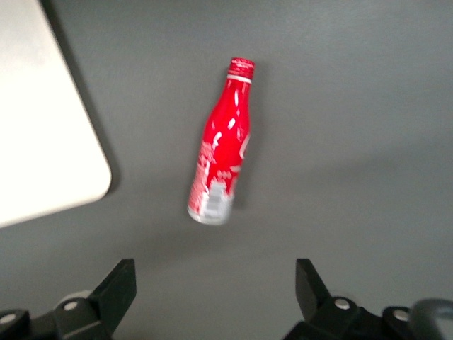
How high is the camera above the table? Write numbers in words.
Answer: thirteen inches
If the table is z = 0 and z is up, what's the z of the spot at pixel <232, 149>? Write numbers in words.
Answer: two inches
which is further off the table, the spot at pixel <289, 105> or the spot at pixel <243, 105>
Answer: the spot at pixel <243, 105>
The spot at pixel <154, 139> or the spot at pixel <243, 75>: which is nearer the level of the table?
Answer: the spot at pixel <154, 139>
